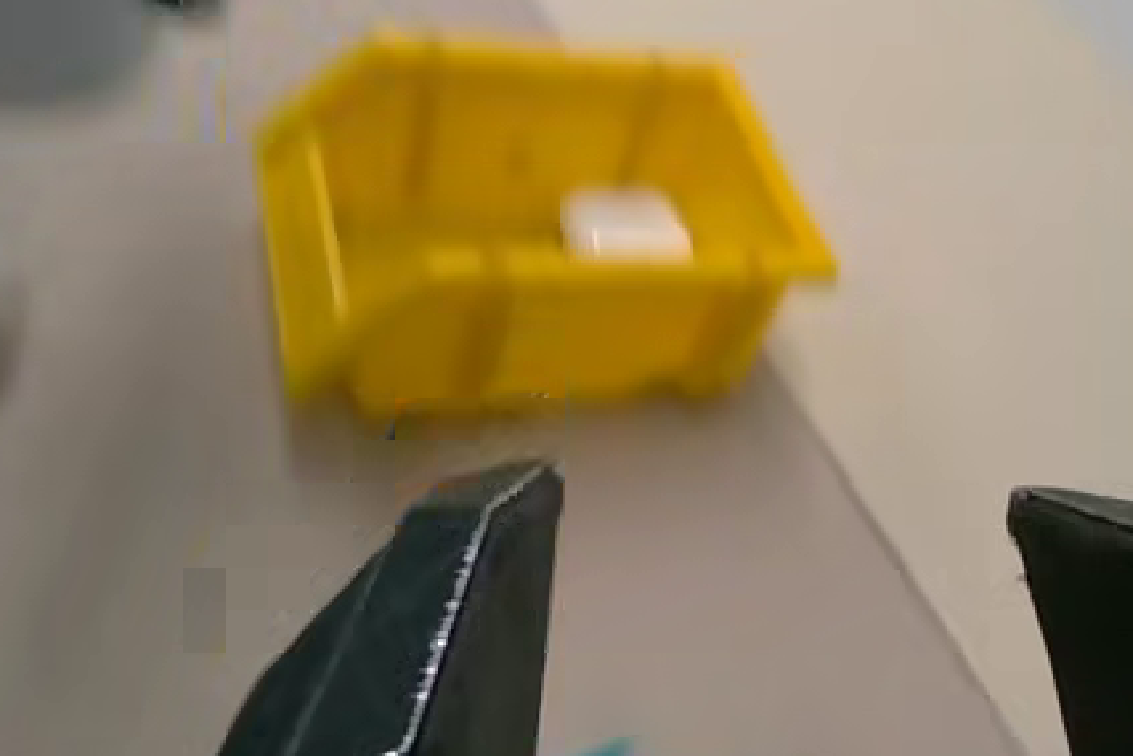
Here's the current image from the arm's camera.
Q1. I need the length of the bin.
A1. Roughly 176 millimetres.

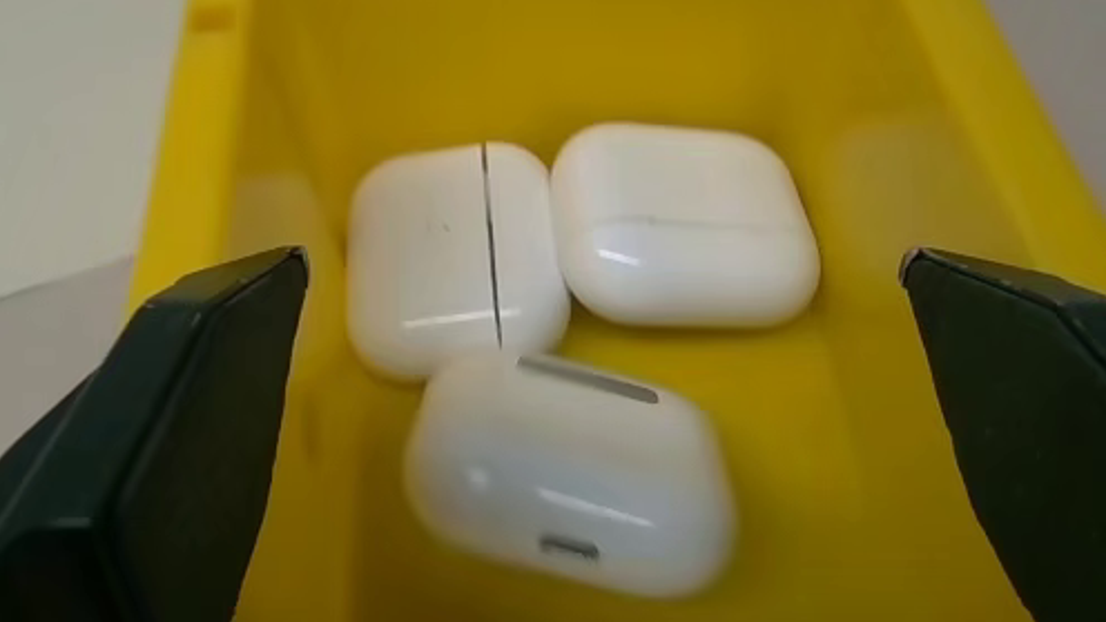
Q2. I need the length of the white case.
A2. Roughly 53 millimetres.

